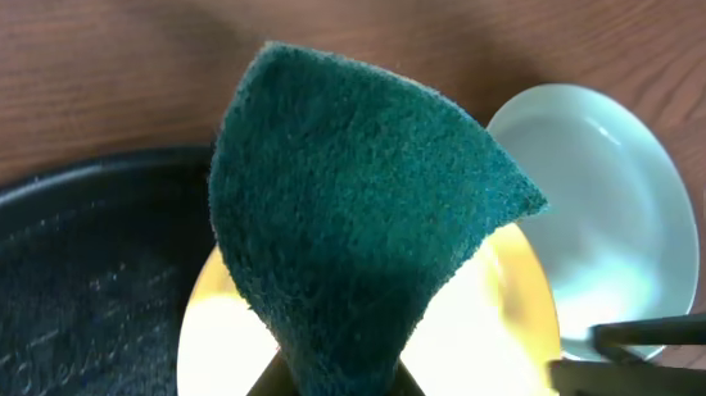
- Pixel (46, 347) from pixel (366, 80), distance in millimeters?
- 188 mm
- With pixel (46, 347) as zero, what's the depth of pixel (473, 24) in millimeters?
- 134 mm
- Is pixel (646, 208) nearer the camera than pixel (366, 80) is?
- no
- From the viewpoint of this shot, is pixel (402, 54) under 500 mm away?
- yes
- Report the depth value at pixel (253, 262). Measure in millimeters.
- 70 mm
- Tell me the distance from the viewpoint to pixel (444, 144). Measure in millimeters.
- 75 mm
